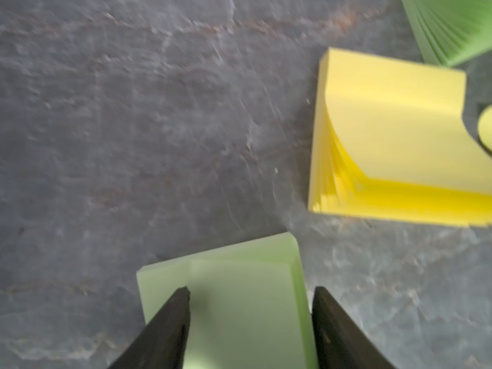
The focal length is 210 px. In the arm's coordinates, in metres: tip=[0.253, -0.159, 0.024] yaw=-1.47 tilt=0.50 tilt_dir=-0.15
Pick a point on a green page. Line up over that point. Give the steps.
Green page: at (459, 28)
Going straight down, the gripper lands at: (242, 285)
Offset right in the picture ≈ 0.104 m
Offset up in the picture ≈ 0.119 m
Picture right, in the arm's axes = (cos(yaw), sin(yaw)) = (cos(-1.47), sin(-1.47)) = (0.101, -0.995)
Picture up, in the arm's axes = (-sin(yaw), cos(yaw)) = (0.995, 0.101)
Move = offset right × picture right + offset up × picture up = 0.104 × (0.101, -0.995) + 0.119 × (0.995, 0.101) = (0.129, -0.091) m
New position = tip + move = (0.253, -0.159) + (0.129, -0.091) = (0.382, -0.250) m
Length of the move = √(0.129² + (-0.091)²) = 0.158 m
Already lined up (within 0.02 m)? 0.158 ≥ 0.02, so no
